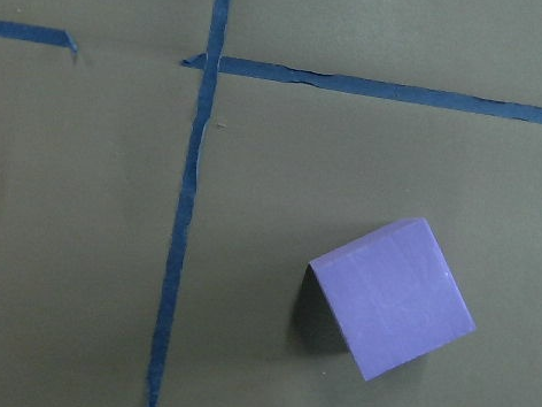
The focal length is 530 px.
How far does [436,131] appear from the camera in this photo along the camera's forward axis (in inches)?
12.59

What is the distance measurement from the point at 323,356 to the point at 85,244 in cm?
15.8

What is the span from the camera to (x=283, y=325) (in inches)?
12.45

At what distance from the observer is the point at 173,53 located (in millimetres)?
326

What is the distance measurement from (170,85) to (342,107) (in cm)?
10.5

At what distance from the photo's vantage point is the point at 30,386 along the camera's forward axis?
31.8 cm

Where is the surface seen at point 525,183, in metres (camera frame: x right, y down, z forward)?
(0.153, -0.012, 0.317)

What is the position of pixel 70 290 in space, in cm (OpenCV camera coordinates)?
(-12.0, 5.2, 32.0)

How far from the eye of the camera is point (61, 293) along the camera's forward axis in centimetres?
32.0

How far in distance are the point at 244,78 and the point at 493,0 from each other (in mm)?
159

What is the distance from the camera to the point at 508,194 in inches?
12.47

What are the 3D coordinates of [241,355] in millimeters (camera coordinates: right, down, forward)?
(-17, 91, 316)

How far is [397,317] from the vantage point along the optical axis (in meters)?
0.255

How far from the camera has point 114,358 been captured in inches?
12.51

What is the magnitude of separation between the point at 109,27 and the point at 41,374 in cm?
21.3

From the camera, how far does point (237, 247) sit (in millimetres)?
319

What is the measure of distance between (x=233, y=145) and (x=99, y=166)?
8.2 centimetres

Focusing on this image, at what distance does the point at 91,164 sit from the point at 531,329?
0.925ft
